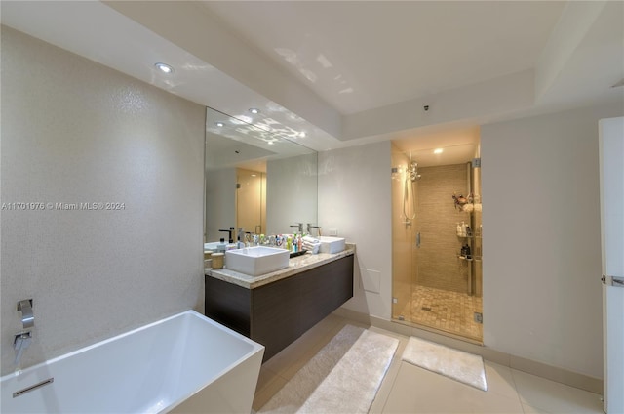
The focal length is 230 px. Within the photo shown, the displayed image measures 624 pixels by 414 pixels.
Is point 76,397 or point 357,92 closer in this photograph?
point 76,397

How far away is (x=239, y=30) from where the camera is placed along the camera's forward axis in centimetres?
151

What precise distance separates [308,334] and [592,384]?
242cm

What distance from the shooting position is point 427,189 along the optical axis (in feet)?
12.3

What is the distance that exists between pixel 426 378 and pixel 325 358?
0.89m

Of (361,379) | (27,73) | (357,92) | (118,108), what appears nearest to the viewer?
(27,73)

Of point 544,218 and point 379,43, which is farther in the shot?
point 544,218

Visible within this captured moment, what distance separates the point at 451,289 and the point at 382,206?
6.45 feet

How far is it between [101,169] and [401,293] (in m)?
3.22

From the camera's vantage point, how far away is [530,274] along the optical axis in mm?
2051

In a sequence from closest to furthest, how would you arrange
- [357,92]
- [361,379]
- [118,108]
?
[118,108], [361,379], [357,92]

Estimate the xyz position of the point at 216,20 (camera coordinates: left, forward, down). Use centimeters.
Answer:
(59, 142, -115)

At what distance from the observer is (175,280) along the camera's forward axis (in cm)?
175

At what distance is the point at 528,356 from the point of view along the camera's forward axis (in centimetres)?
205

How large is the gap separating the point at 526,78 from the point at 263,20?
2.12 meters

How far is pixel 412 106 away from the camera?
2.38m

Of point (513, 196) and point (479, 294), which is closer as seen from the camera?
point (513, 196)

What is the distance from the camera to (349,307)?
120 inches

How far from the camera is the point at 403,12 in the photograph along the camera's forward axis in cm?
137

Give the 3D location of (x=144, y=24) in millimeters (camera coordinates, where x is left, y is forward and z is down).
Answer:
(801, 1099, -871)

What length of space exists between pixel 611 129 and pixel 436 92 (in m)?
1.23

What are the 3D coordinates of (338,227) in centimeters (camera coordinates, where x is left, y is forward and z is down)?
(-37, 312, 29)

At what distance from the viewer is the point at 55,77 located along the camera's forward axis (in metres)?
1.25
